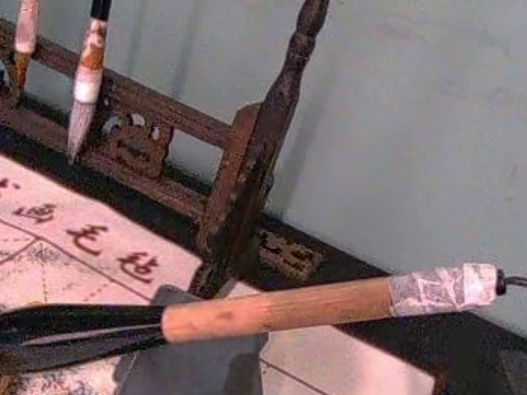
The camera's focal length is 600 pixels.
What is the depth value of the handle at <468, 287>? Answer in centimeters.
18.2 centimeters
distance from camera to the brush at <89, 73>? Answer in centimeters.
30.3 centimeters
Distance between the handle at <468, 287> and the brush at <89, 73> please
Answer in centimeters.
22.7 centimeters
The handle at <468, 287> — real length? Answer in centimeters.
11.5 centimeters
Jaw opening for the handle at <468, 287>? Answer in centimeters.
1.2 centimeters
